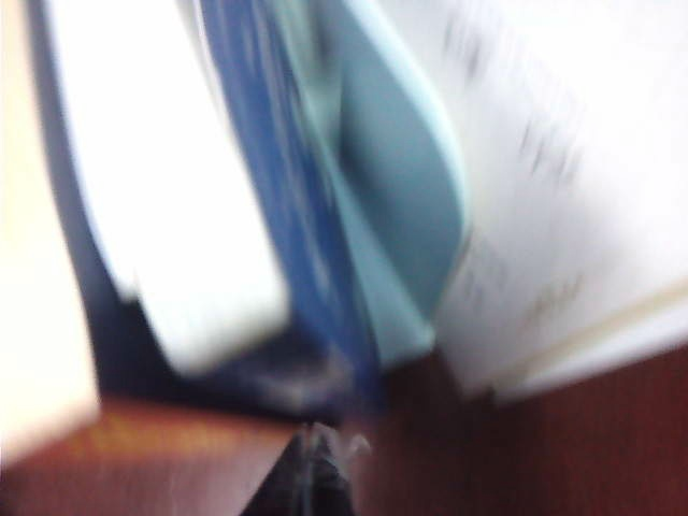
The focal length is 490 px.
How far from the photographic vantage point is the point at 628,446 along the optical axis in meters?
0.254

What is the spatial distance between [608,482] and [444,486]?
0.273 ft

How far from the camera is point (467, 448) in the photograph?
0.257 metres

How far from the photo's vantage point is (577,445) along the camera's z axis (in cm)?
25.6

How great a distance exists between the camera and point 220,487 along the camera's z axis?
0.838ft

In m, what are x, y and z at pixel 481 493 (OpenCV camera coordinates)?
(0.065, 0.119, 0.250)

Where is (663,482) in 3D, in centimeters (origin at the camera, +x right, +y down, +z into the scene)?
(15.8, 11.3, 24.7)

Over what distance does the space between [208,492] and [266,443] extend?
3.8 cm

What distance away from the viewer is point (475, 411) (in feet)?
0.862

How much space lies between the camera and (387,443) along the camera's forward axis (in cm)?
25.9

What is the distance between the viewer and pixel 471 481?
25.2cm

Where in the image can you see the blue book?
[285,226]

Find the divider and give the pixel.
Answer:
(398, 205)

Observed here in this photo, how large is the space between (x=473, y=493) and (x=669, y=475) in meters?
0.100

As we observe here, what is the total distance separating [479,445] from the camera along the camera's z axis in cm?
25.7

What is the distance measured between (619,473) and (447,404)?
9.1 cm
